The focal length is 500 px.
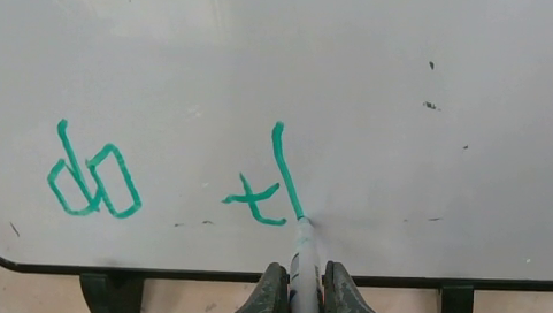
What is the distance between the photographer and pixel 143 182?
0.694 feet

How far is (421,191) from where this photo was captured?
7.25 inches

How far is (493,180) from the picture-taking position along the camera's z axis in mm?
175

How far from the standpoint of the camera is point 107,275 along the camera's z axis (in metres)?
0.237

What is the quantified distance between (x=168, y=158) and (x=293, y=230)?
58 mm

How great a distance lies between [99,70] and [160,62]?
0.080 feet

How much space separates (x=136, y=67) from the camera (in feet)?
0.610

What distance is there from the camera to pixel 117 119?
199 mm

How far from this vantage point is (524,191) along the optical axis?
0.571 ft

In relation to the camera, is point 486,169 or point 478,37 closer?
point 478,37

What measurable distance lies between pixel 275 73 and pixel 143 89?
0.051 metres

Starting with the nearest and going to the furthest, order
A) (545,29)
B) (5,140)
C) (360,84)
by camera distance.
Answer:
(545,29)
(360,84)
(5,140)

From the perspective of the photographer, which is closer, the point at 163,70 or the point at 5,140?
the point at 163,70

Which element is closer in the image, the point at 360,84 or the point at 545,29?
the point at 545,29

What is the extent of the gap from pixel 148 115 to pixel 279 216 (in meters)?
0.064

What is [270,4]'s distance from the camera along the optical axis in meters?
0.163

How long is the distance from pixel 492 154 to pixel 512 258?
0.160 ft

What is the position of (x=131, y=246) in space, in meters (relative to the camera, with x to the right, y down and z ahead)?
(-0.066, 0.042, 0.231)

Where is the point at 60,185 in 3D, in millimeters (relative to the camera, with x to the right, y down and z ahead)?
(-93, 13, 223)

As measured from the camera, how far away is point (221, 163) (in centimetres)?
19.8

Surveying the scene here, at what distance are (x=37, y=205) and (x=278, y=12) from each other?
14.4 centimetres

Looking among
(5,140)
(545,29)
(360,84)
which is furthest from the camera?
(5,140)

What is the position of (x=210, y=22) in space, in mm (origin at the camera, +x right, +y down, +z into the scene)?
(-21, -44, 171)
